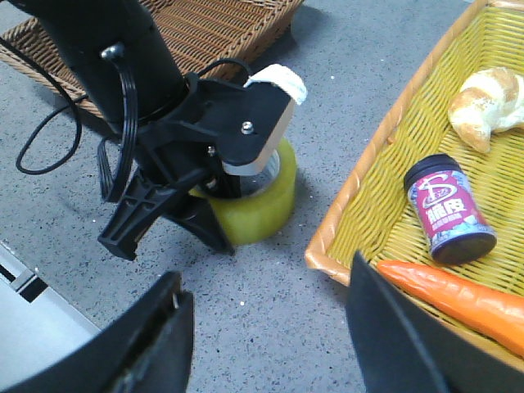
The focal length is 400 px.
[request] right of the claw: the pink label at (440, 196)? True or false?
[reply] True
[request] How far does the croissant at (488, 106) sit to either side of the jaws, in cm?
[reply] Right 20.7cm
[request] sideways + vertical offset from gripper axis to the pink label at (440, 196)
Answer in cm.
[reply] Right 13.6cm and down 4.6cm
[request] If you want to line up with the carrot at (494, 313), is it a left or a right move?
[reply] Right
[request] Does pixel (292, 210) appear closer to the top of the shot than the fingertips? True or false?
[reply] True
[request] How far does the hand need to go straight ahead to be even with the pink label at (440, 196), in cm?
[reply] 19.4cm
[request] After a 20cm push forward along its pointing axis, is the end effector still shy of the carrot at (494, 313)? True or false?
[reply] False
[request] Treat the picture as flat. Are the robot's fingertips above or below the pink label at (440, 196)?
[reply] Below
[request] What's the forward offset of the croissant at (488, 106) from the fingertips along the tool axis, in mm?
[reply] 283mm
